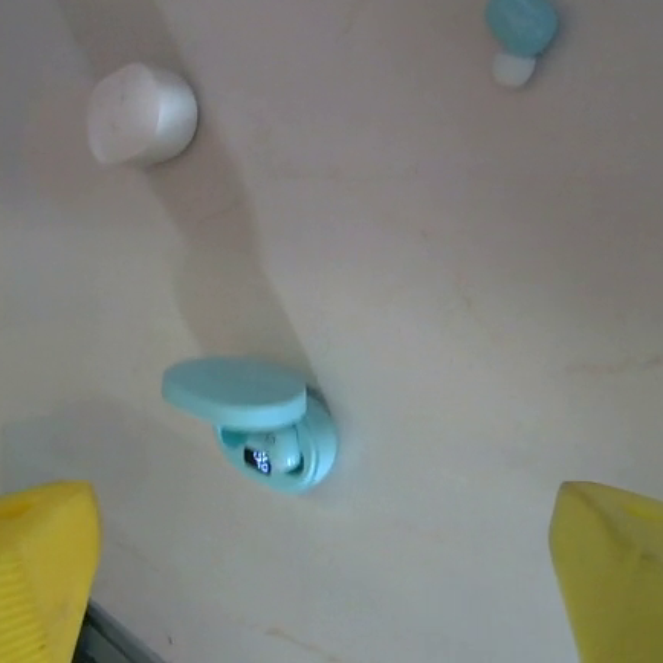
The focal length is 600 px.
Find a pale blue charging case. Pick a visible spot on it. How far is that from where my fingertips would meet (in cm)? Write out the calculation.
Where the fingertips would meet: at (326, 511), depth ≈ 9.4 cm
Pale blue charging case: at (248, 396), depth ≈ 20.8 cm
Forward = object depth − fingertip depth = 20.8 − 9.4 = 11.4 cm
Right of the fingertips ≈ -2.6 cm
Down from the fingertips ≈ 0.1 cm
Distance = √(forward² + right² + down²) = √(11.4² + (-2.6)² + 0.1²) = 11.7 cm
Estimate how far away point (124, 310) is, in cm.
32.5
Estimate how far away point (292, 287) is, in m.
0.24
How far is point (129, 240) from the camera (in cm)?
31.5
